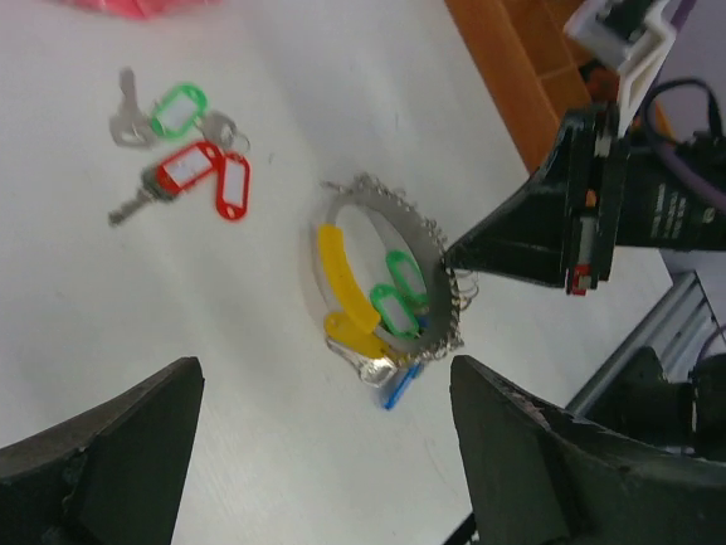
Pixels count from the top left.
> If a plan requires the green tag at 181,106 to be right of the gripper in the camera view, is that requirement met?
no
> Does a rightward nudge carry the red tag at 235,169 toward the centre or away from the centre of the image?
toward the centre
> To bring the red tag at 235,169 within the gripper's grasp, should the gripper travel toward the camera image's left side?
yes
